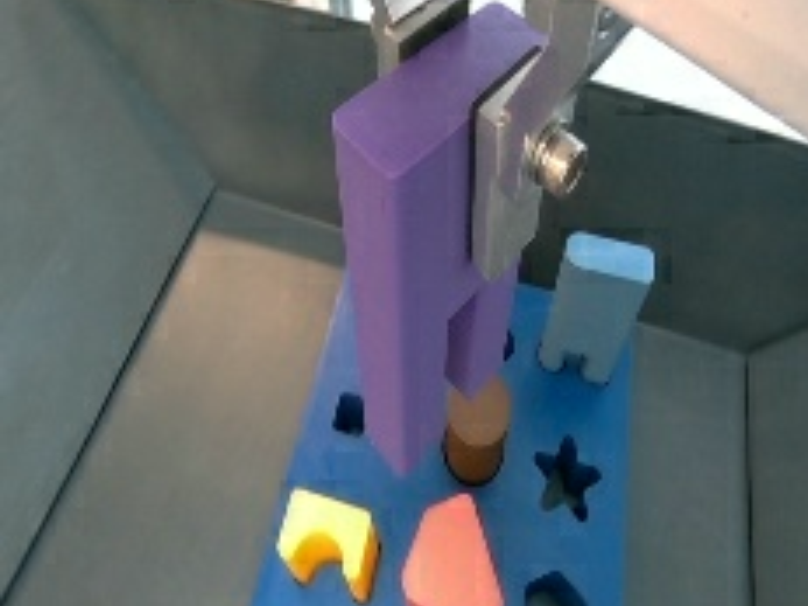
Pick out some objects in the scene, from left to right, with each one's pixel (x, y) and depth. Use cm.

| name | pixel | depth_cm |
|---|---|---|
| yellow arch block | [316, 530] | 31.1 |
| brown cylinder block | [473, 436] | 33.4 |
| light blue block | [603, 285] | 33.2 |

